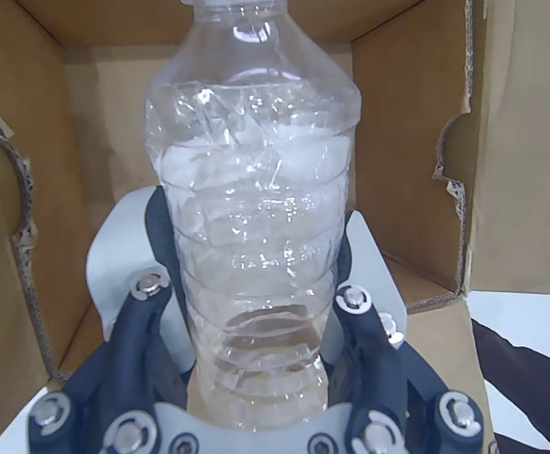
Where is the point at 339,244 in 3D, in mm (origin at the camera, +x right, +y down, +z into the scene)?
(23, 6, 121)

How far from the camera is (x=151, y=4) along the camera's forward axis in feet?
0.724

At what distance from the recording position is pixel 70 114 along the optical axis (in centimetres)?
29.2

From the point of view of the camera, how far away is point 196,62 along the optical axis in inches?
3.69

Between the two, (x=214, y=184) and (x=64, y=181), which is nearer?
(x=214, y=184)

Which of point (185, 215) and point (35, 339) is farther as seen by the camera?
point (35, 339)

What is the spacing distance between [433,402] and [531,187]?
0.233 m

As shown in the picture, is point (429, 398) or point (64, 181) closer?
point (429, 398)

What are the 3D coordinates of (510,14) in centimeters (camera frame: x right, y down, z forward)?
(16.8, -15.1, 22.6)

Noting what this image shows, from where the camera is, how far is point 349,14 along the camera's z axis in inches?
10.86

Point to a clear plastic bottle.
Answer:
(251, 210)

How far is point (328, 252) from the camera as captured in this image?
0.378ft

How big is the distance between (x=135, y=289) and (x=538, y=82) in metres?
0.289

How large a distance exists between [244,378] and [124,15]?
10.34 inches

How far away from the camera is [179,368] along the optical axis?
0.100m

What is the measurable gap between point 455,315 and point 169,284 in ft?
0.798

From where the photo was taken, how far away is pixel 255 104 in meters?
0.092

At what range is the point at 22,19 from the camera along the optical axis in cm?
19.8
